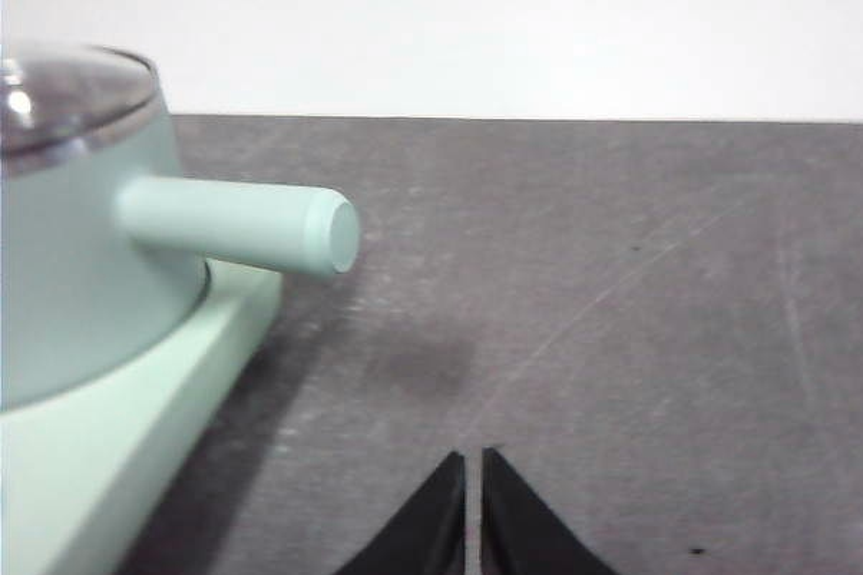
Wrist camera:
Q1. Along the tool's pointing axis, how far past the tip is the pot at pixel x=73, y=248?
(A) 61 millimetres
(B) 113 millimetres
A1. (B)

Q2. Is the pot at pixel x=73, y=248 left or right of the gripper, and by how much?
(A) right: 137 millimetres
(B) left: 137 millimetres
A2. (B)

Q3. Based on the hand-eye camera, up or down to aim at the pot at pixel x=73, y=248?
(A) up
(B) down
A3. (A)

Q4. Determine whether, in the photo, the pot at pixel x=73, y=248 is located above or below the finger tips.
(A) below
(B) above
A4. (B)

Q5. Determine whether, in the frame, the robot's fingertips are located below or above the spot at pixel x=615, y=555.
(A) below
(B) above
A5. (B)

